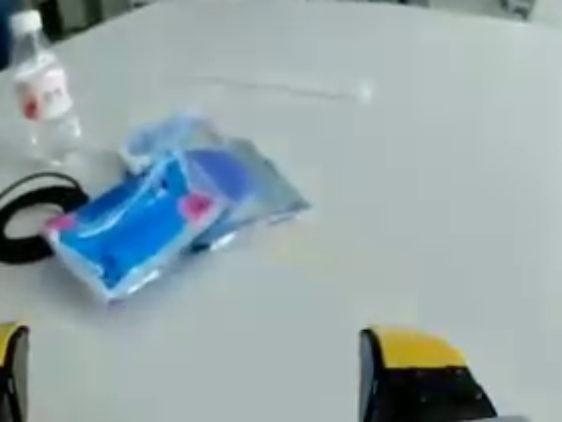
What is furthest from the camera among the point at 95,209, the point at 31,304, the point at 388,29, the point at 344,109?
the point at 388,29

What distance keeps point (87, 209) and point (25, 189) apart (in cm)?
13.3

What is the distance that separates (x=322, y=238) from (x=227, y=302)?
0.316ft

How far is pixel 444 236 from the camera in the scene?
1.127ft

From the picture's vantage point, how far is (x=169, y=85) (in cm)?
61.1

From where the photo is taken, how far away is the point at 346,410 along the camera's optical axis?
232mm

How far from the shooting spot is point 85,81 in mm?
650

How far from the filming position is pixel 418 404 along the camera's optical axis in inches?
3.19

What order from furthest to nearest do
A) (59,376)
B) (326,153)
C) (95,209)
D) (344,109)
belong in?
(344,109) > (326,153) > (95,209) > (59,376)

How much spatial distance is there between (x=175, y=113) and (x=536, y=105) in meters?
0.520

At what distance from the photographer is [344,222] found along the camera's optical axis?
0.363m

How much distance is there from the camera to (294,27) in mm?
834

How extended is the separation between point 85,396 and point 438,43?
0.785m

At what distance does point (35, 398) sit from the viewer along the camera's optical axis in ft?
0.731

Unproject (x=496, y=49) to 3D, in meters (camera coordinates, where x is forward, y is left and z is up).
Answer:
(0.714, -0.439, 0.287)

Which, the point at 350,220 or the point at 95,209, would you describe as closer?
the point at 95,209

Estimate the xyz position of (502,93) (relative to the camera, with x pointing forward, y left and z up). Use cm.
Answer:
(55.6, -33.9, 15.5)

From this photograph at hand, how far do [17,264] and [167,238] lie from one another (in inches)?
5.57

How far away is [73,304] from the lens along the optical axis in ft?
0.943

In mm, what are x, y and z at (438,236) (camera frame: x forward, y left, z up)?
(345, -135, -24)

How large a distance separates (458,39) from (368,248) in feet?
2.056

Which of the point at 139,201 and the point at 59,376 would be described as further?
the point at 139,201

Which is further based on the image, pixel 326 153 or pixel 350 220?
pixel 326 153
